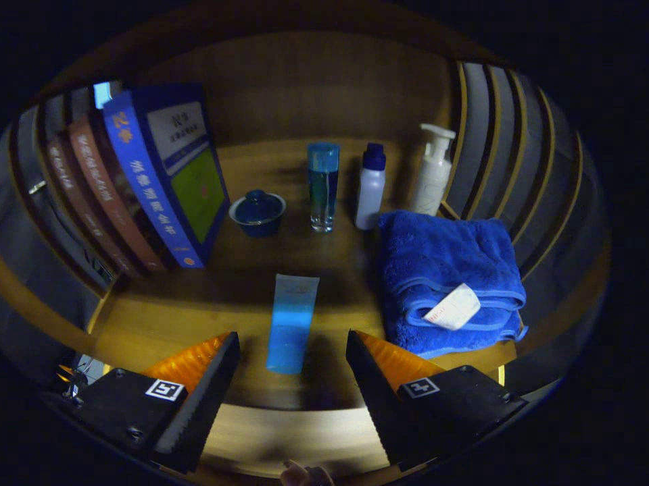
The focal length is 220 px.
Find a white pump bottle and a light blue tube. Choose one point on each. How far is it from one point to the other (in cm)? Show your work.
White pump bottle: at (433, 169), depth: about 22.4 cm
Light blue tube: at (291, 324), depth: about 22.3 cm
Difference across the image: about 27.7 cm
Depth difference = 22.4 - 22.3 = 0.1 cm
Distance = sqrt(difference across the image^2 + depth difference^2) = sqrt(27.7^2 + 0.1^2) = 27.7 cm
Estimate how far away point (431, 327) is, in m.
0.16
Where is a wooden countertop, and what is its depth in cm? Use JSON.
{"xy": [159, 324], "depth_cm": 22.9}
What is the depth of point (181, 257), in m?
0.29
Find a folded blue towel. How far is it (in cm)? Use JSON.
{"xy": [447, 283], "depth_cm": 16.1}
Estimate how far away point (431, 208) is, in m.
0.27
